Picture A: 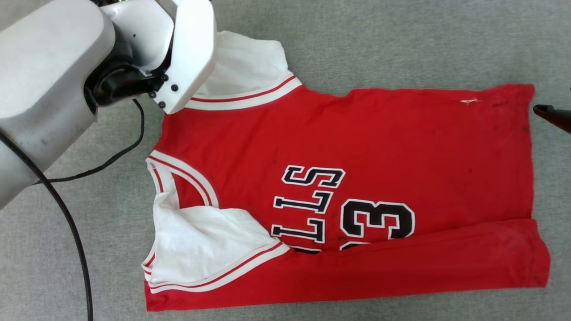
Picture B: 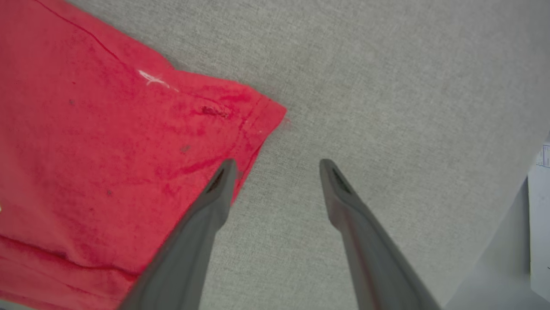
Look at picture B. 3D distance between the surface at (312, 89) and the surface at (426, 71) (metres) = 0.091
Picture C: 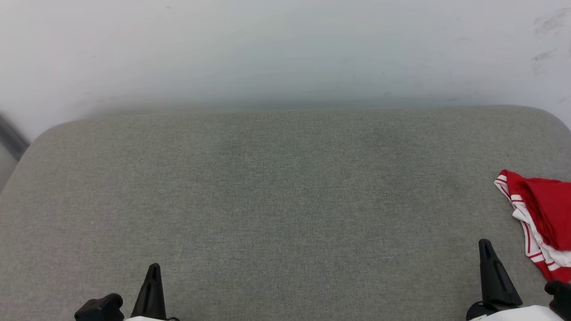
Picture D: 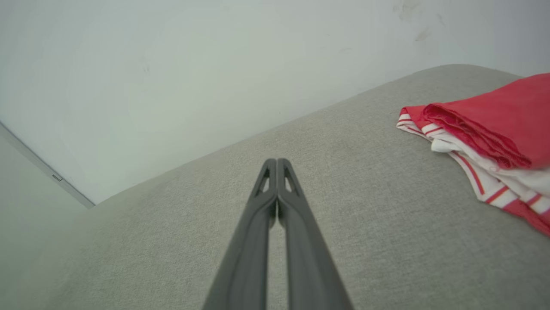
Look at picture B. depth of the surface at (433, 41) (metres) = 0.151
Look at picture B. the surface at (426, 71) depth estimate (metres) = 0.155
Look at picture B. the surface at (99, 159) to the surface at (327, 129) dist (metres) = 0.157
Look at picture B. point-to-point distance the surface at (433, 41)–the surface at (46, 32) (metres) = 0.259
